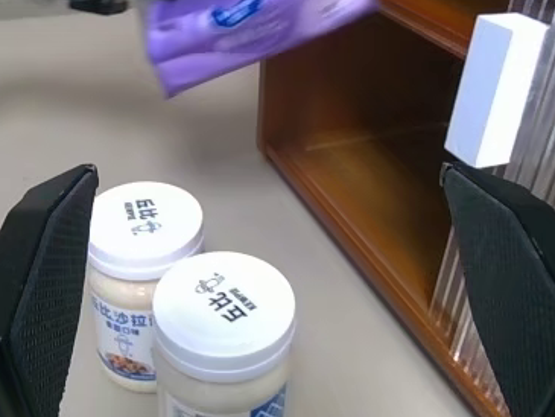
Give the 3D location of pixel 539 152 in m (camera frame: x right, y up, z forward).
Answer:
(0.099, 0.022, 0.237)

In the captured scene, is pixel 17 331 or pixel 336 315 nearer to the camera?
pixel 17 331

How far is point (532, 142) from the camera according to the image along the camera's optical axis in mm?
237

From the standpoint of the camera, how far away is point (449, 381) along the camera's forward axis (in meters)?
0.326

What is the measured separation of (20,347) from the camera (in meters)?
0.069

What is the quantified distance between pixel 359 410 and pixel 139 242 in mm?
142

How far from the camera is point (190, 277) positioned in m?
0.235

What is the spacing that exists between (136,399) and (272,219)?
160 mm

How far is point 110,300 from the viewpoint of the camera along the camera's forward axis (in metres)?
0.262

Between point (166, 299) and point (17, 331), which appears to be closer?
point (17, 331)

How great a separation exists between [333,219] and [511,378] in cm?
30.4

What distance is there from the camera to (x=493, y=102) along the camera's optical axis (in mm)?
227

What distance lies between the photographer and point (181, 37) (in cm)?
31.2

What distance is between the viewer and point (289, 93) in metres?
0.430

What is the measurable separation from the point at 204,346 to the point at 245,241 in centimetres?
19.5

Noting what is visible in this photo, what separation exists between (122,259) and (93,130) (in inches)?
10.86

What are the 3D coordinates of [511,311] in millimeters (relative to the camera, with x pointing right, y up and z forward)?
(32, -14, 88)

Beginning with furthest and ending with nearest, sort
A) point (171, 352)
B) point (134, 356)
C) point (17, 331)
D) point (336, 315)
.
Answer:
point (336, 315)
point (134, 356)
point (171, 352)
point (17, 331)

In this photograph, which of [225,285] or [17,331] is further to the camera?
[225,285]

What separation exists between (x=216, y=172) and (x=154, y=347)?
250 millimetres

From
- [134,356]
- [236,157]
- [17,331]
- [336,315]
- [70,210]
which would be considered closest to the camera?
[17,331]

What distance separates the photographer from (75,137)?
0.484 meters

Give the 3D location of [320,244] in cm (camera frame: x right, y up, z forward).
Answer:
(2.7, -2.3, 40.5)
